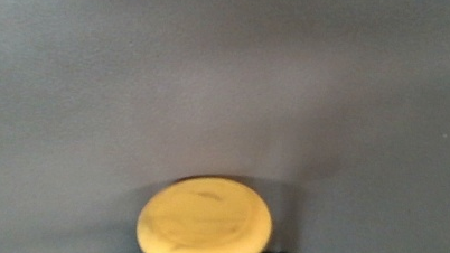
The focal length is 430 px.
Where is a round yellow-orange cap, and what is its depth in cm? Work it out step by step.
Position in the image: (205, 225)
Opposite edges: (138, 226), (271, 226)
Apparent span = 271 - 138 = 133 px
True span: about 3.8 cm
Depth = focal length * true span / apparent span = 430 * 3.8 / 133 = 12.3 cm
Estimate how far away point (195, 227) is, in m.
0.12
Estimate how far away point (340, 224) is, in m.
0.15
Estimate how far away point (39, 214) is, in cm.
14.3
